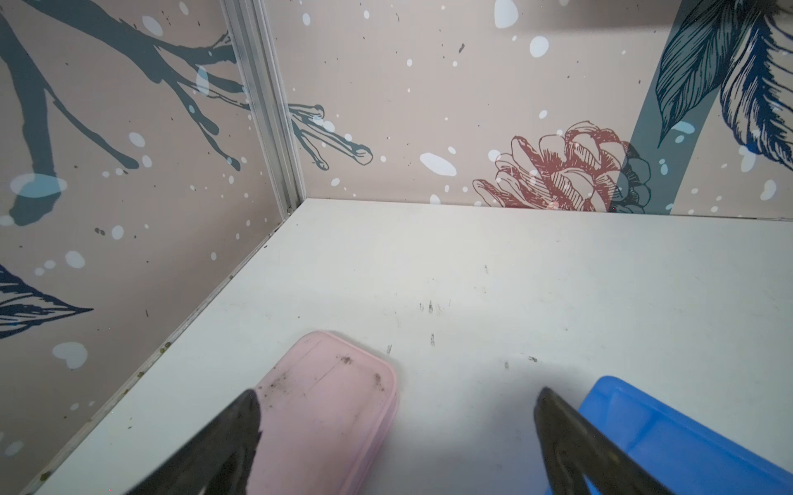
<question>For a robot that picked up the pink flat case near (326,408), which way would it carry it to reach the bin near (687,445), left or right in the frame?</question>
<answer>right</answer>
<question>Should the gripper go up or down in the frame to approach the pink flat case near (326,408)?</question>
<answer>down</answer>
<question>Considering only down and up in the image, which one backs the gripper off from the bin near (687,445)?</question>
<answer>up</answer>
<question>Would the fingertips end up short of the pink flat case near (326,408) if the gripper moved forward exactly 4.5 inches?</question>
<answer>No</answer>
